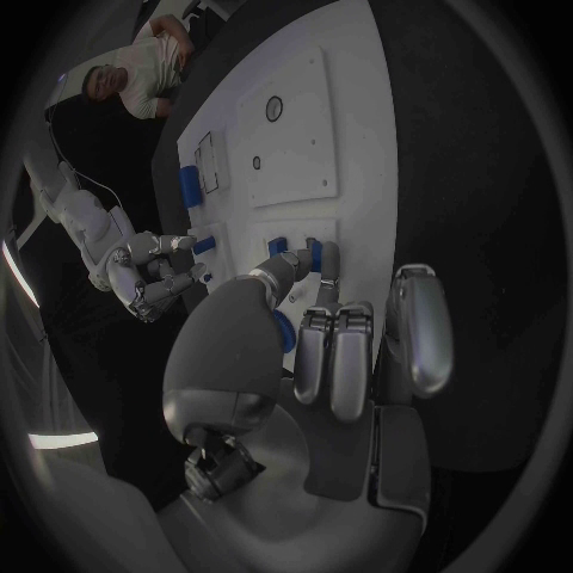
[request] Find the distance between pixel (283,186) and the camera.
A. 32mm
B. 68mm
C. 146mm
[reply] C
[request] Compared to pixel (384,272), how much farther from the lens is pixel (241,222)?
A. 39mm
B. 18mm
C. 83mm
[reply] C
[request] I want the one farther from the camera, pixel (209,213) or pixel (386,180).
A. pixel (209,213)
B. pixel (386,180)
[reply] A
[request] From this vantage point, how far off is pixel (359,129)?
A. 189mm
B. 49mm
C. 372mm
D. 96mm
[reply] D
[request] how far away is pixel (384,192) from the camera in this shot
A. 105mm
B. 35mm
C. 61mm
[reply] A
